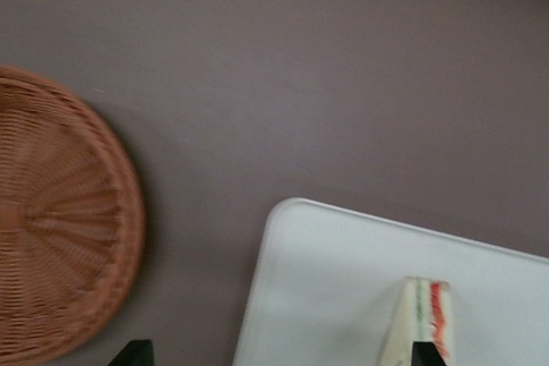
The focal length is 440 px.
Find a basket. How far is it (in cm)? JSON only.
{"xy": [50, 212], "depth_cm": 45.7}
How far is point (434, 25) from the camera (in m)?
0.479
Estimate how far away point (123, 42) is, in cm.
46.3
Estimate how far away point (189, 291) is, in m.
0.485
